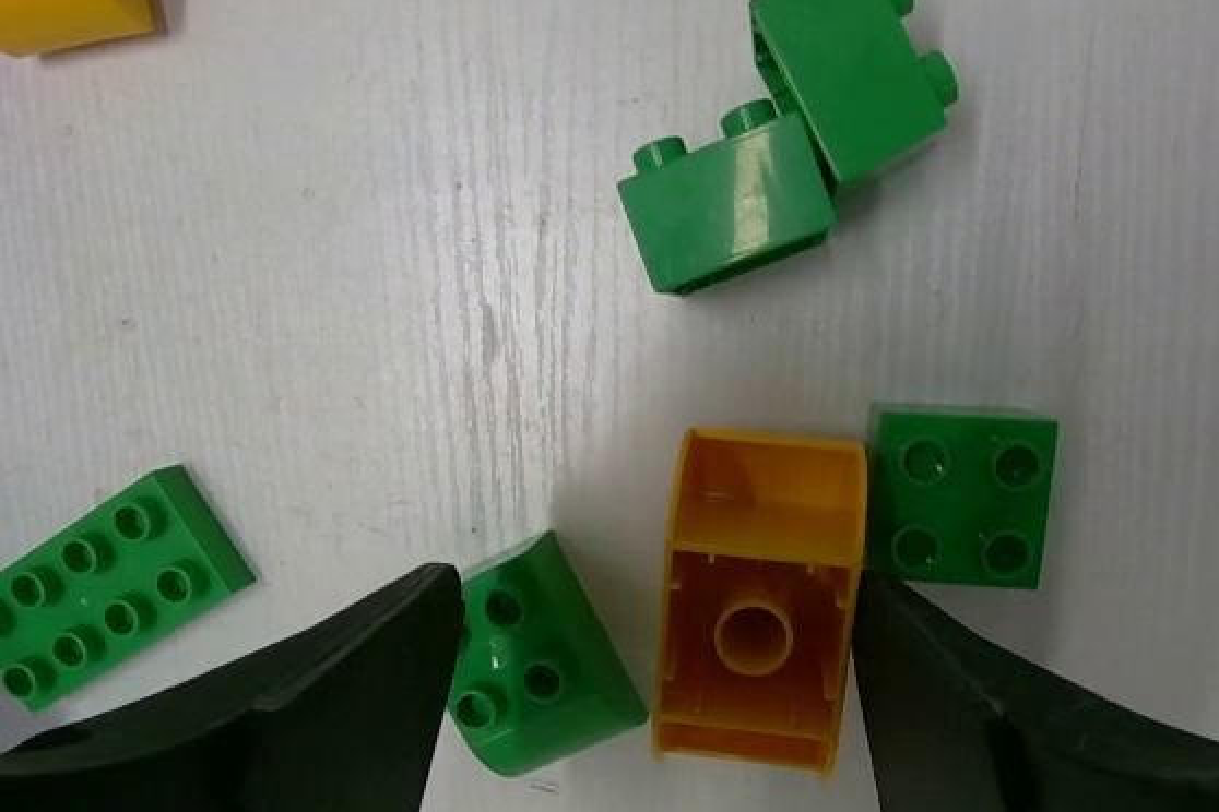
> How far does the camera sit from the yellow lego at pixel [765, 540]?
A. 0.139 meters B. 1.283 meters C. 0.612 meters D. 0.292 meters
A
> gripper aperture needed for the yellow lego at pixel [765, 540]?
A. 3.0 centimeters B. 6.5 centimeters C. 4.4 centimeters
A
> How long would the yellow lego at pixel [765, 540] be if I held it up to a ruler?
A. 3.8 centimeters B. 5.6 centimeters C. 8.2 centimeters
B
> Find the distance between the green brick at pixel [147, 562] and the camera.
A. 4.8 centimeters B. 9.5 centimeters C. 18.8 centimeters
C
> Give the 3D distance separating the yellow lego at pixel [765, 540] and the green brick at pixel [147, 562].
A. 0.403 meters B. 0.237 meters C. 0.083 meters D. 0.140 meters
D
